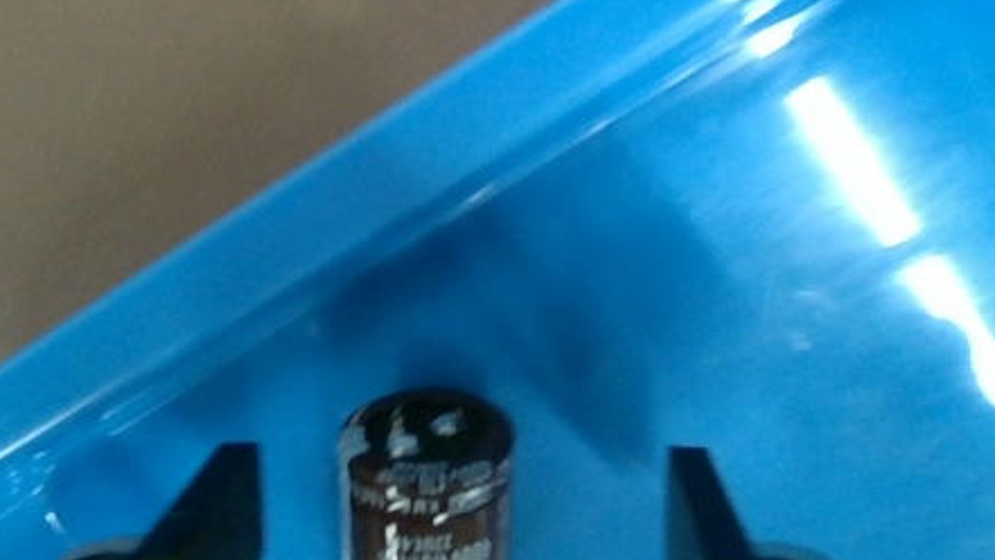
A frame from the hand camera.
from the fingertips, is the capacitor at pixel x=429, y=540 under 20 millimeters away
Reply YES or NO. NO
